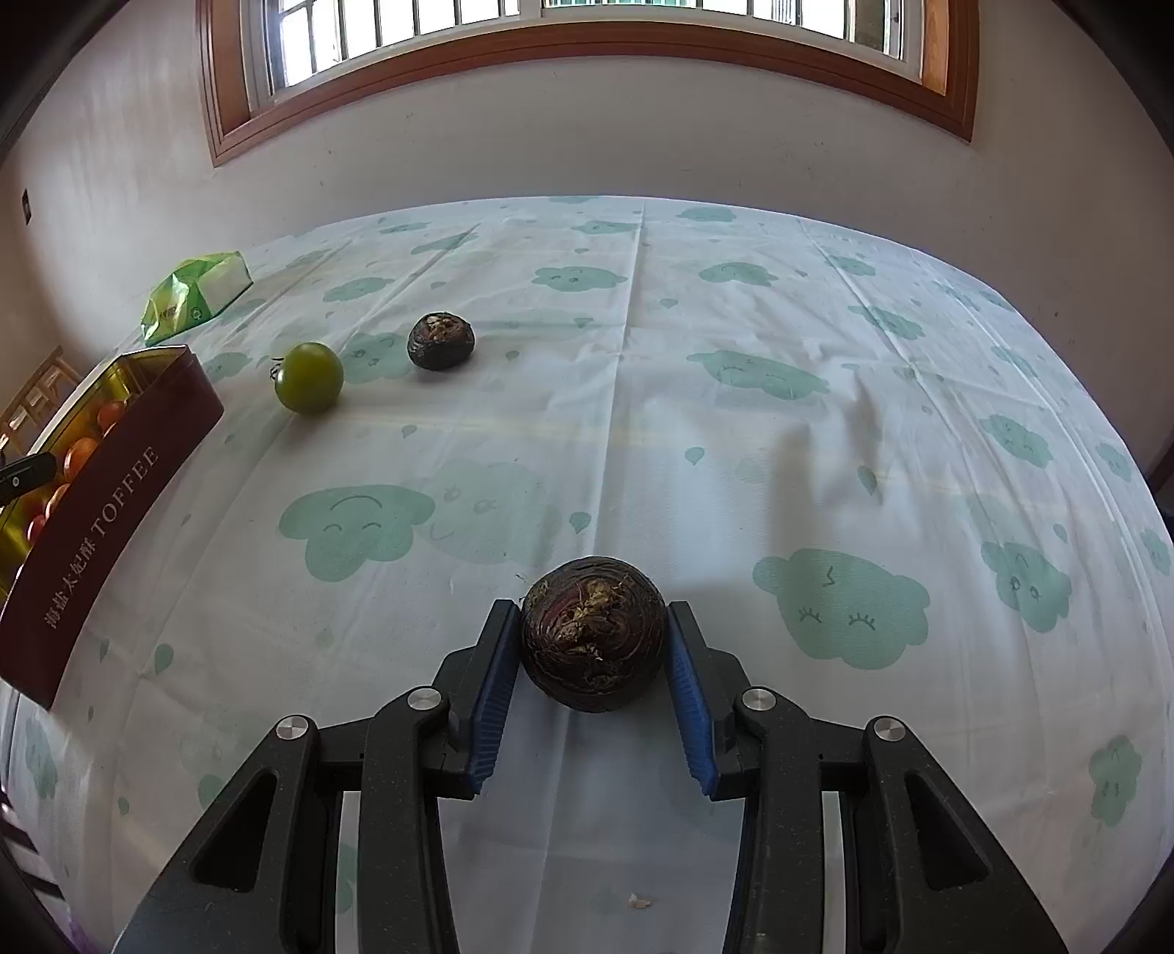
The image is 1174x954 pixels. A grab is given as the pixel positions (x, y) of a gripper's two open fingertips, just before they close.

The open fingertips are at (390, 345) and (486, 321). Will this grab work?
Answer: No

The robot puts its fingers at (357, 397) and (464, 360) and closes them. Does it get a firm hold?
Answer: No

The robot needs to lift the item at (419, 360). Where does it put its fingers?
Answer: [[390, 365], [493, 335]]

